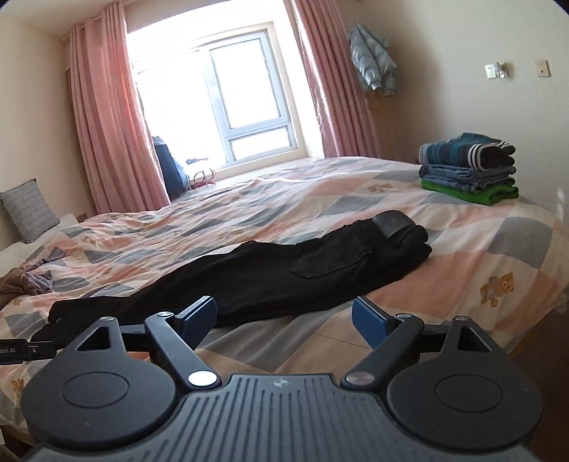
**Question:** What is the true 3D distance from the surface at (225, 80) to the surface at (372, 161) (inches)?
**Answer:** Just about 88.4 in.

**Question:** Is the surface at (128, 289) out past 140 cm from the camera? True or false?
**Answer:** false

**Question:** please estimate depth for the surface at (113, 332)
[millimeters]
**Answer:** That's 69 mm.

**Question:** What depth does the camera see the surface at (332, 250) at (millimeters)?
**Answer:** I'd estimate 442 mm.

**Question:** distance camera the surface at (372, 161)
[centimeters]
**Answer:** Depth: 126.8 cm.

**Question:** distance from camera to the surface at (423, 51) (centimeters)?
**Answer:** About 141.0 cm.

